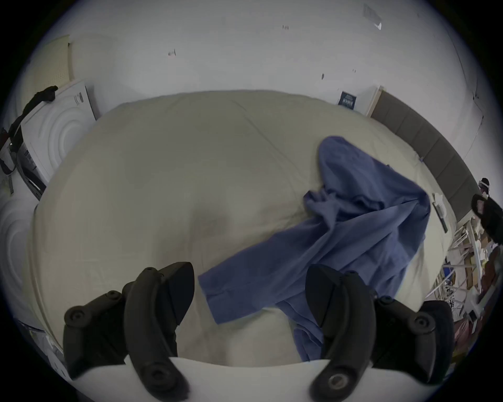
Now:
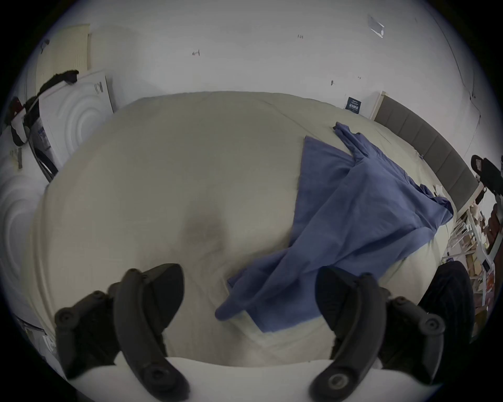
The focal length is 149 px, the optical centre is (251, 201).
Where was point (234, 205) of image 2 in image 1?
[147, 254]
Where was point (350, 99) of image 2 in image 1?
[343, 94]
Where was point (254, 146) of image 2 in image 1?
[190, 173]
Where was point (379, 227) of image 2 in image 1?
hidden
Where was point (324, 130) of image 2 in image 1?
[296, 137]
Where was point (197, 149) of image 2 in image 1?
[135, 182]
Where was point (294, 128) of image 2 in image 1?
[254, 138]
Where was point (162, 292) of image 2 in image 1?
on the gripper
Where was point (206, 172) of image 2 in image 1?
[134, 213]
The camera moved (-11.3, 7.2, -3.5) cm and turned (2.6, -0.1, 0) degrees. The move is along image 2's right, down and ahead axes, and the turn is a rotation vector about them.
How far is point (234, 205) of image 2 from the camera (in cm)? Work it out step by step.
Same point in image 1: (147, 254)
Lens distortion: too large to triangulate
Depth by eye ≈ 18.8 cm
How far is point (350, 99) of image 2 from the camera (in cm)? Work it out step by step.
Same point in image 1: (343, 94)
Lens distortion: too large to triangulate
Depth by eye ≈ 89.2 cm
